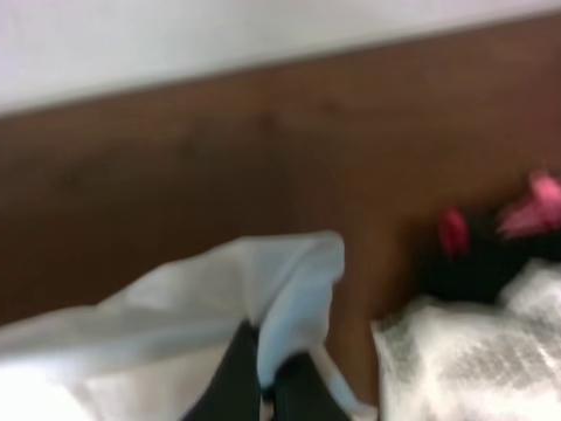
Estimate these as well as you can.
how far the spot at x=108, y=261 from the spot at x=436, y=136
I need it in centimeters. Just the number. 38.1
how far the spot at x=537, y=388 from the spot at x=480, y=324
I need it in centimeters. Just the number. 5.3
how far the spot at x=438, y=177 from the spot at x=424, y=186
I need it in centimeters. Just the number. 2.0
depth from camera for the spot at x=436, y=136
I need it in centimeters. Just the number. 43.1
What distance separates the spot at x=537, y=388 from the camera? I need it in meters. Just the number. 0.271
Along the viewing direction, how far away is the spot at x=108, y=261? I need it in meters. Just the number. 0.383
